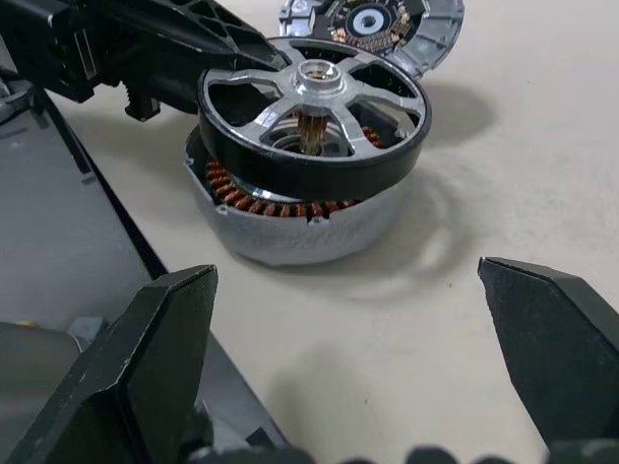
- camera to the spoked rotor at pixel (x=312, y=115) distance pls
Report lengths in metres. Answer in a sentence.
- The z-distance from the camera to the spoked rotor at pixel (x=312, y=115) is 0.133 metres.
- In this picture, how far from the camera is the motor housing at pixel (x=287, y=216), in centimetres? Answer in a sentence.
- The depth of the motor housing at pixel (x=287, y=216) is 14.1 centimetres.
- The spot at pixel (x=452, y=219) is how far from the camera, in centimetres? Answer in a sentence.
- The spot at pixel (x=452, y=219) lies at roughly 16.8 centimetres from the camera.
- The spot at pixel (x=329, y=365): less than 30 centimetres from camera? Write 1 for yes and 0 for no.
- 1
